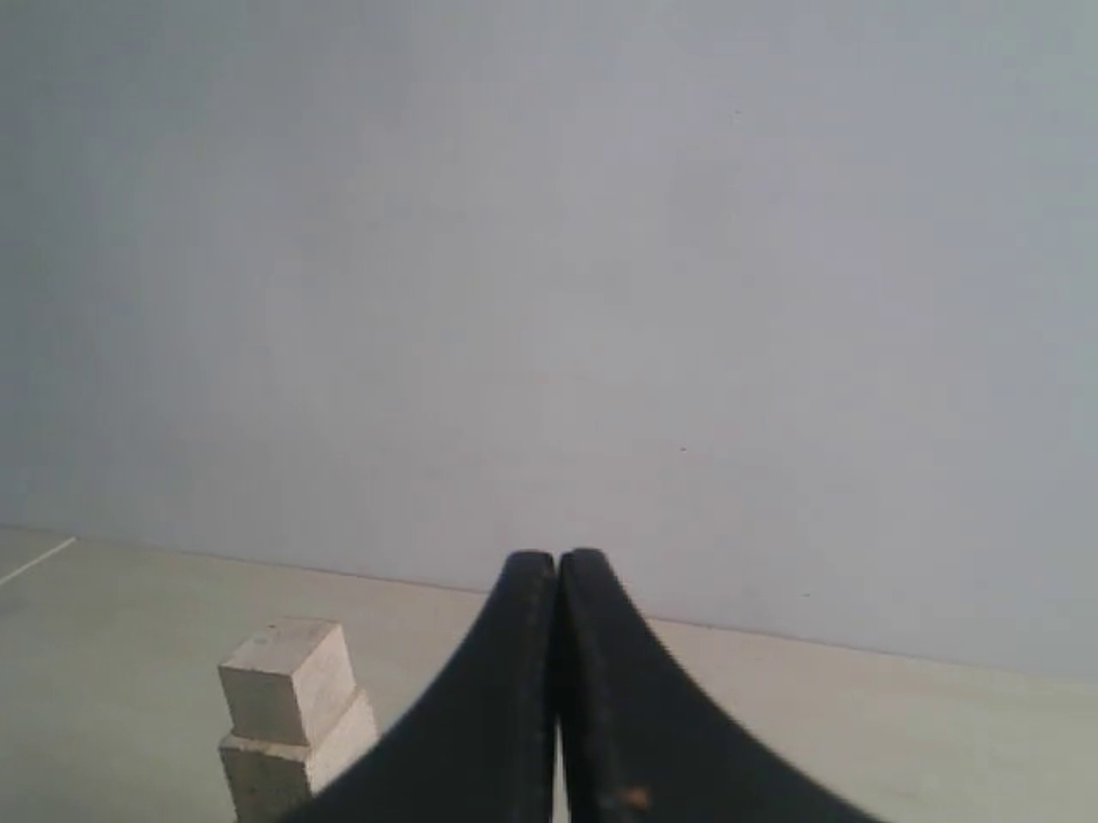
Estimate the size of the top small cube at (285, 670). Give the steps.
Actual span ~ 5.6 cm
Edges: (273, 621), (304, 744)
Span in pixels = sqrt((304 - 273)**2 + (744 - 621)**2) = 127 px
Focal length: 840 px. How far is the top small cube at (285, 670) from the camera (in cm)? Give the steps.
Distance = focal length * actual span / span in pixels = 840 * 5.6 / 127 = 37.0 cm
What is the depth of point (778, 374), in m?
0.615
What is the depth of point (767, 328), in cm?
60.5
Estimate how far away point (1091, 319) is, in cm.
52.7
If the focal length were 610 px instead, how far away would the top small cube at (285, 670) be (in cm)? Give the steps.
Distance = focal length * actual span / span in pixels = 610 * 5.6 / 127 = 26.9 cm
